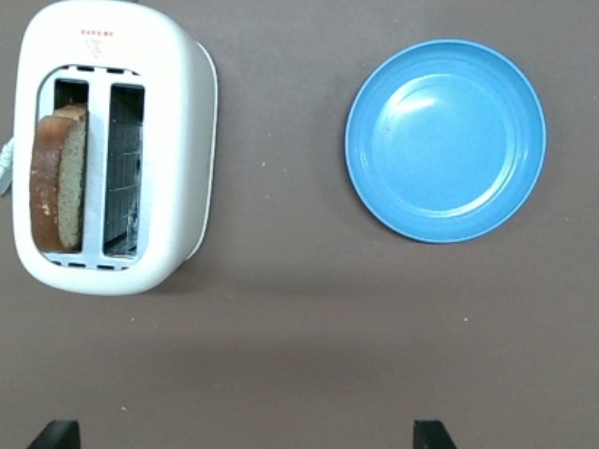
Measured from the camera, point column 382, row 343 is 60.5 cm away.
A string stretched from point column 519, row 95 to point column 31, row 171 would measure 44.5 cm.
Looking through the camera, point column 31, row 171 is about 36.7 cm away.
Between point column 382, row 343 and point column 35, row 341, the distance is 36.9 cm.
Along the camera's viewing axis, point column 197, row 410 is 60.8 cm out.
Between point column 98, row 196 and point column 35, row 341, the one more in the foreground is point column 98, row 196.
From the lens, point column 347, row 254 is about 59.0 cm away.
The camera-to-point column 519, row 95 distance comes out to 55.6 cm.
